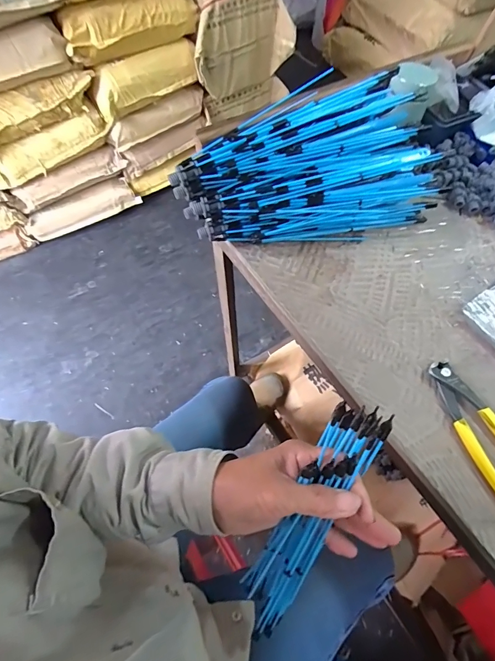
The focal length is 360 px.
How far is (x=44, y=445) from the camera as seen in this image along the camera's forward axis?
326mm

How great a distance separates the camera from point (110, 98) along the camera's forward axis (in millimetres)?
1171

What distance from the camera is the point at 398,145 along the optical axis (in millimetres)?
437

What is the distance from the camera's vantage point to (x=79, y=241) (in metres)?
1.427

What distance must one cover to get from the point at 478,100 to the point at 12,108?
1206 mm

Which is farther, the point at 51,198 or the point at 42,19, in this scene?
the point at 51,198

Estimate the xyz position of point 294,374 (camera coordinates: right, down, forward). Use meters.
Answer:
(0.132, 0.119, 1.002)

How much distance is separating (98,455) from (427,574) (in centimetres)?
82.7

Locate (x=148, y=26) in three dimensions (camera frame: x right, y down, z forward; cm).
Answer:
(-30.0, -92.9, 107.0)

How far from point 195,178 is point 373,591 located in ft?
1.883

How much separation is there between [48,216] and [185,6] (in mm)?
837

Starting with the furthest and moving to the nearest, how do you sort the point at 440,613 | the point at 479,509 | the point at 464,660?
the point at 440,613
the point at 464,660
the point at 479,509

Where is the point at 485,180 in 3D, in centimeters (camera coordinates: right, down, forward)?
(34.6, -21.8, 49.3)

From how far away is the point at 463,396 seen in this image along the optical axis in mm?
372

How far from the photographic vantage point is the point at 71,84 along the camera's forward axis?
1086 mm

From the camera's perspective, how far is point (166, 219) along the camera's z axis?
1512 mm

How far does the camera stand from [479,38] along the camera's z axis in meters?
0.549

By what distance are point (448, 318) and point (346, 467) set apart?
262 millimetres

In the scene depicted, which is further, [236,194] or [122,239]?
[122,239]

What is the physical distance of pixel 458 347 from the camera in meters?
0.409

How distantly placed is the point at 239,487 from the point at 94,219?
4.560 feet

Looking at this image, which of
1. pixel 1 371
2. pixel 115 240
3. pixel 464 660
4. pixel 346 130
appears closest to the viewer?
pixel 346 130
